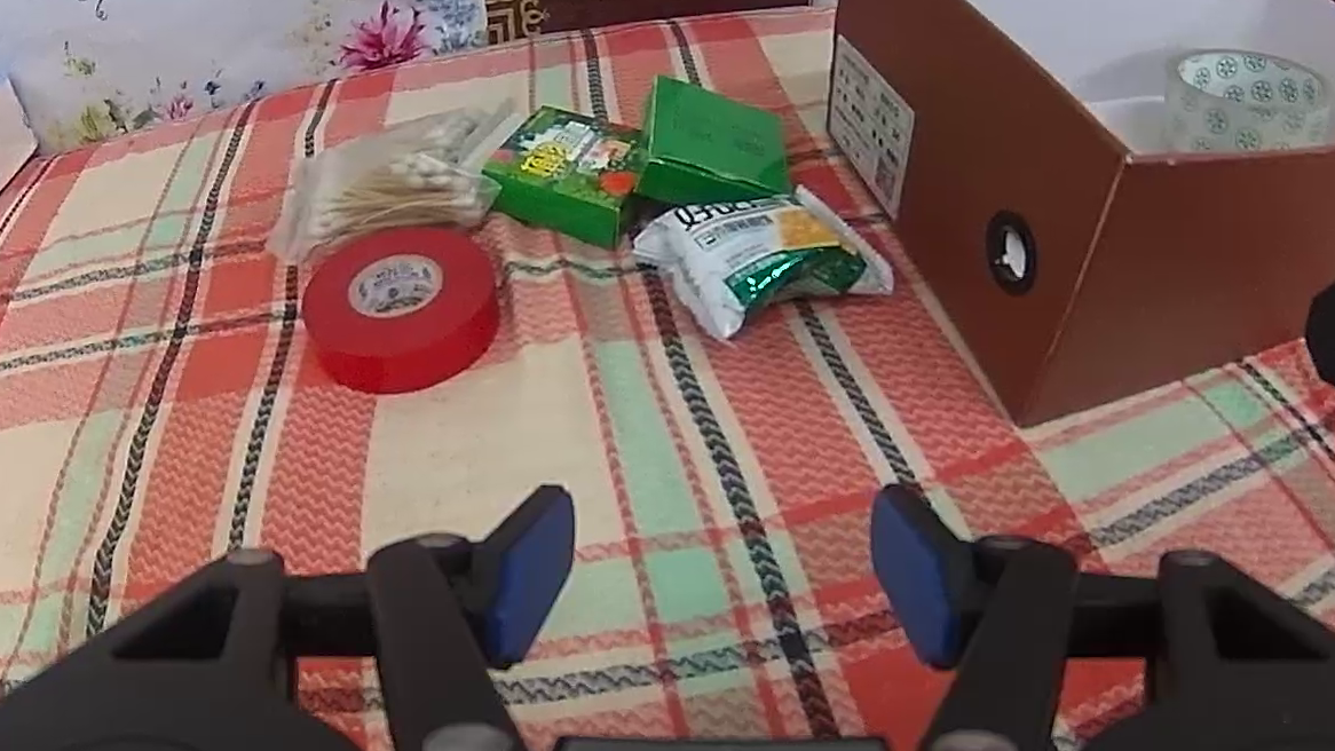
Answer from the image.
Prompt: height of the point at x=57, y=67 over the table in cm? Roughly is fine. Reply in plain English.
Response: Its height is 4 centimeters.

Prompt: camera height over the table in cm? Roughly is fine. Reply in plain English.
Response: The camera is at 20 centimeters.

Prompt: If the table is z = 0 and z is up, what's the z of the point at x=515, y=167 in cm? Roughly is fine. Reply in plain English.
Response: It's 2 centimeters up.

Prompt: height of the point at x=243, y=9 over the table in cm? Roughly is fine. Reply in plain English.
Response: Its height is 4 centimeters.

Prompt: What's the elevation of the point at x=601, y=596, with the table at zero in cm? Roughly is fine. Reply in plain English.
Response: It's 0 centimeters up.

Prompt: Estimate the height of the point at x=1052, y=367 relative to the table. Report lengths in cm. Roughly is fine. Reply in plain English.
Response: Its height is 3 centimeters.

